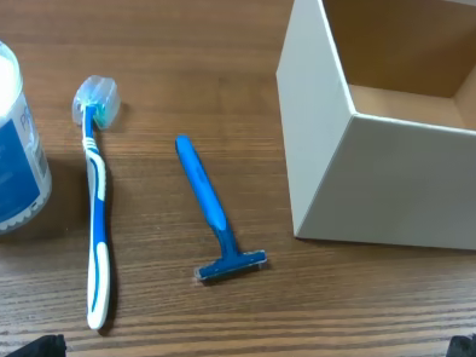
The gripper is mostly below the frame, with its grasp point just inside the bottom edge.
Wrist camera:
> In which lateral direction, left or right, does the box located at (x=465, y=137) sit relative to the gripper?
right
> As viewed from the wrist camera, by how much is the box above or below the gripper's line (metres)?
up: 0.021 m
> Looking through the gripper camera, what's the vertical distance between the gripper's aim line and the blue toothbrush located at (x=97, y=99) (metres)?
up: 0.025 m
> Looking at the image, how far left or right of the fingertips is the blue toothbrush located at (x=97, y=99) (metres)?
left: 0.114 m
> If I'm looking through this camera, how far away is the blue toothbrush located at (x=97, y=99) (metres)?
0.276 m
